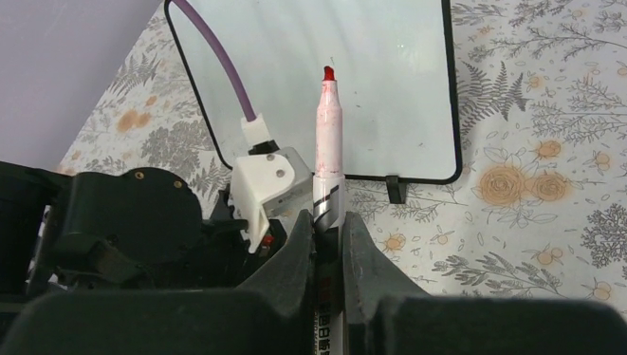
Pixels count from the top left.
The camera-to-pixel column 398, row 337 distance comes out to 3.3 centimeters.
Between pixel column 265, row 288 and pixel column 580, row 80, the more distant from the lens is pixel column 580, row 80.
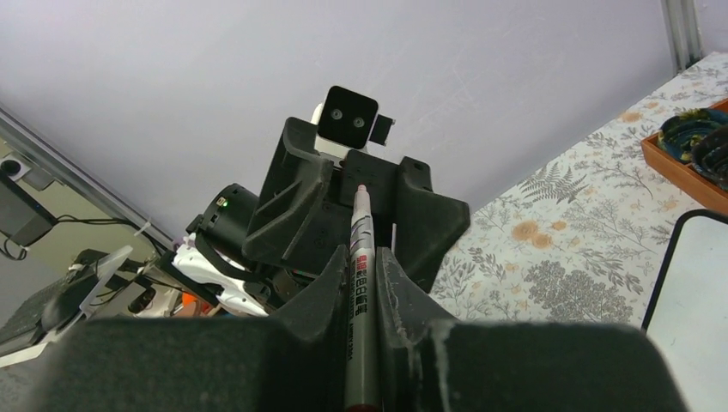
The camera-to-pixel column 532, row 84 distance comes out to 69.6 centimeters.
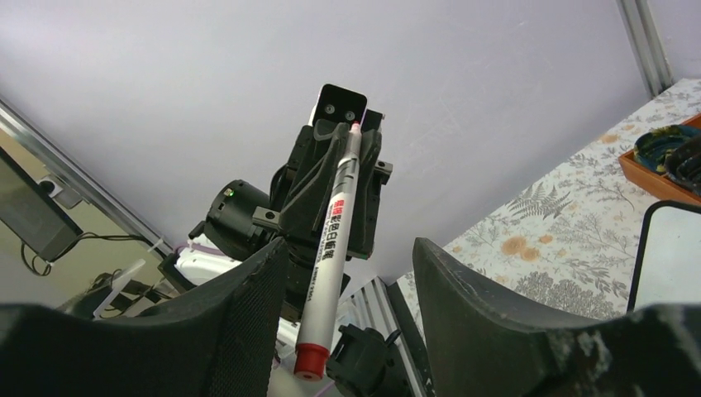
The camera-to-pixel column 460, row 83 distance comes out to 69.5 centimeters.
